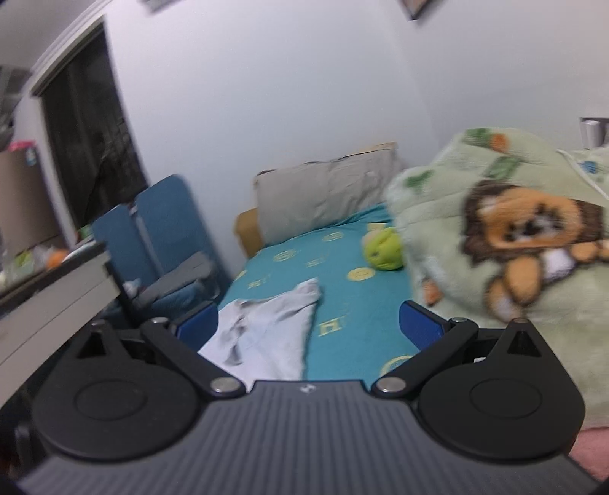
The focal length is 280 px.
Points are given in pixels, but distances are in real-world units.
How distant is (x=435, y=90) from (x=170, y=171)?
1.40 m

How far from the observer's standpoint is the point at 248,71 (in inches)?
48.53

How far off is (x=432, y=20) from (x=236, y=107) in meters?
1.00

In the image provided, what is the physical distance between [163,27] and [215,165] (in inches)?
37.26

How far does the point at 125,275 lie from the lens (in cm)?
145.4

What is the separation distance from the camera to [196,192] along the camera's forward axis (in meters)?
1.42

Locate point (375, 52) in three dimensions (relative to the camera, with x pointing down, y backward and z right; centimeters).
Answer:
(-93.0, -118.1, 33.6)

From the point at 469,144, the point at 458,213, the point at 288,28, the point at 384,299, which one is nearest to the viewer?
the point at 458,213

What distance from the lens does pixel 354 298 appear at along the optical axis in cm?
62.0

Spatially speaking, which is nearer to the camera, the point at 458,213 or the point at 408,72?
the point at 458,213

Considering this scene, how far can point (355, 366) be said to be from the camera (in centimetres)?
41.7

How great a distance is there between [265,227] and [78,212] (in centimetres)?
154.1

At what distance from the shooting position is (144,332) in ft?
0.25

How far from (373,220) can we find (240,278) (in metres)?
0.55

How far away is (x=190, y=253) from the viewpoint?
1.44 m

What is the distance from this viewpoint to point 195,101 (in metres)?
1.28

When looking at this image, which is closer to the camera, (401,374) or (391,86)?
(401,374)

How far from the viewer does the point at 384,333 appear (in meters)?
0.47

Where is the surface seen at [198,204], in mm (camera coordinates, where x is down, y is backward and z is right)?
(-175, -1435, -592)

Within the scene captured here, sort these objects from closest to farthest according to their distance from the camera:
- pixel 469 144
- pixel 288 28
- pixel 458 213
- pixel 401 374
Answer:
1. pixel 401 374
2. pixel 458 213
3. pixel 469 144
4. pixel 288 28

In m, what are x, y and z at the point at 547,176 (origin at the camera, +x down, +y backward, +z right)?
(-0.066, -0.222, 0.260)

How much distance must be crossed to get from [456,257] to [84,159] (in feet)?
7.13

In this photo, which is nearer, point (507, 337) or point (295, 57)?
point (507, 337)
